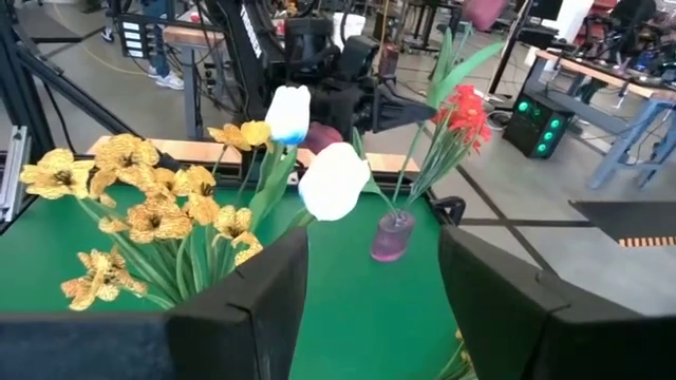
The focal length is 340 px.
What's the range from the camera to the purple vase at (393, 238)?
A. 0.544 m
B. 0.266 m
A. 0.544 m
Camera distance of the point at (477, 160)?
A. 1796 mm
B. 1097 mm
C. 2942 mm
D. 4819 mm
C. 2942 mm
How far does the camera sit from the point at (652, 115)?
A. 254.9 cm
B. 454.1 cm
A. 254.9 cm
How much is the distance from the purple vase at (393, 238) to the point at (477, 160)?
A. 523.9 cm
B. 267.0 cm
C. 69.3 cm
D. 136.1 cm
B. 267.0 cm
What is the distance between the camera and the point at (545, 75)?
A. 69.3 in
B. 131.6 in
B. 131.6 in
